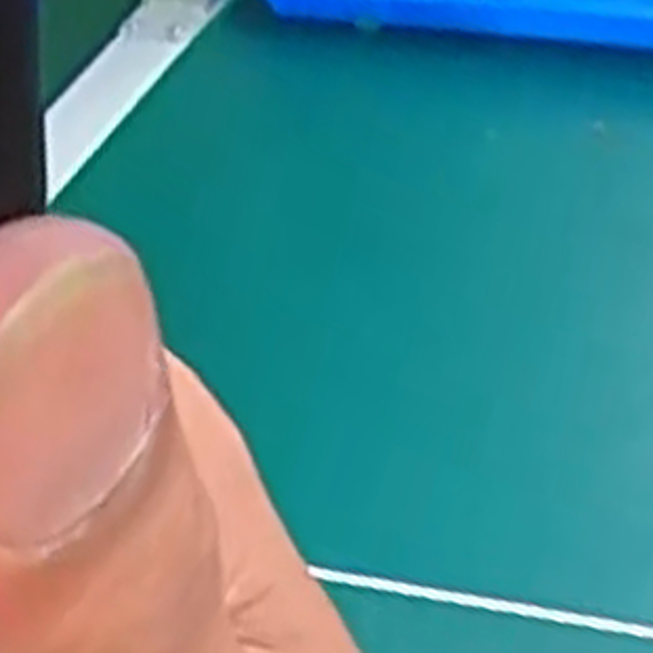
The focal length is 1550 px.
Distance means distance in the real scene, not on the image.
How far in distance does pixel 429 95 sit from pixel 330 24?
10.5 cm

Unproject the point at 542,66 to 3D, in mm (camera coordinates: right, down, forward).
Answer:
(106, -127, 760)

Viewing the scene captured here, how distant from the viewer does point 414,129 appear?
2.315ft

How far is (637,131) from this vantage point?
0.700m

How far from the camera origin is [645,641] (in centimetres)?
46.5

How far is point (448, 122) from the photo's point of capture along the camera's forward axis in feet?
2.338

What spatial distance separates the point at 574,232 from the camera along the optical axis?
0.652 m

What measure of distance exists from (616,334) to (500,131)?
5.54 inches

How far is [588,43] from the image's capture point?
2.483 feet

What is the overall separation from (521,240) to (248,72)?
166 mm

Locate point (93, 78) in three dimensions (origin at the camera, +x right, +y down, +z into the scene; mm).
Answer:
(-123, -131, 847)

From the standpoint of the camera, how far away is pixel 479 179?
26.81 inches

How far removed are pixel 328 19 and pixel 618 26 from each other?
0.156m

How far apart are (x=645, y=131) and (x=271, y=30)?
207 mm

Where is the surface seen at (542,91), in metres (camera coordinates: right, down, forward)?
(0.103, -0.112, 0.740)

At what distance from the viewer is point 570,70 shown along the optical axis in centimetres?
75.3

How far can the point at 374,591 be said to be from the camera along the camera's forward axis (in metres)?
0.493

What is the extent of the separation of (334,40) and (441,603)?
14.80 inches
